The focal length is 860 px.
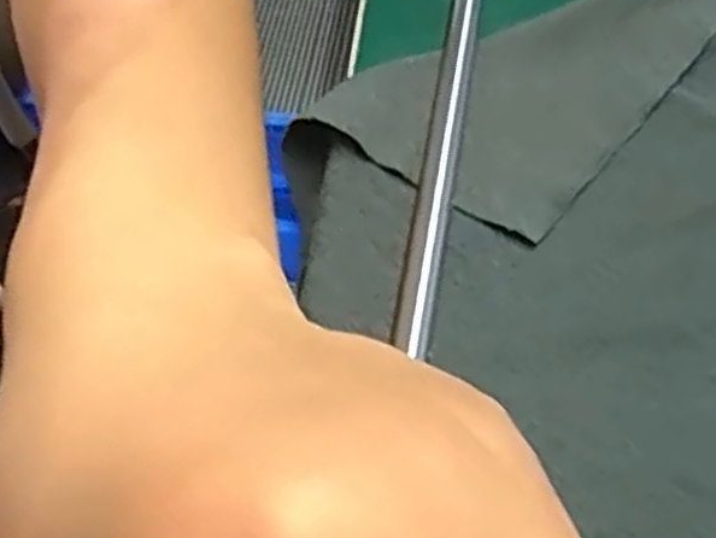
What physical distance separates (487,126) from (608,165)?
3.0 cm

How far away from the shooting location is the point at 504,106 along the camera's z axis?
8.42 inches

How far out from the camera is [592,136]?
20.6 centimetres

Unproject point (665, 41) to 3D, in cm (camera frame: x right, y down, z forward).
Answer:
(8.0, -5.9, 22.3)

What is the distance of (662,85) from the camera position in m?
0.216

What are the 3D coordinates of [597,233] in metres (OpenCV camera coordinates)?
(0.053, -0.008, 0.189)

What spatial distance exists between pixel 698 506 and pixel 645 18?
13.2 cm

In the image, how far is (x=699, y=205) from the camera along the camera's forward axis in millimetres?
195

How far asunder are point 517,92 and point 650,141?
0.114 feet

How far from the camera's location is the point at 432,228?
184 mm

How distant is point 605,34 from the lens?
0.224 m

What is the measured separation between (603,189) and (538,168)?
16mm

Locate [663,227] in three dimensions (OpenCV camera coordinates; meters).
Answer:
(0.069, -0.009, 0.192)

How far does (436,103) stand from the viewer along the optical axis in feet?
0.688

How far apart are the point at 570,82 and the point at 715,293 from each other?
0.067 m

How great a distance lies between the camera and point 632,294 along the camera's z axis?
17.9 cm

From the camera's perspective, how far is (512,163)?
0.203 m

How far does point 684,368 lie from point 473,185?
0.204 ft
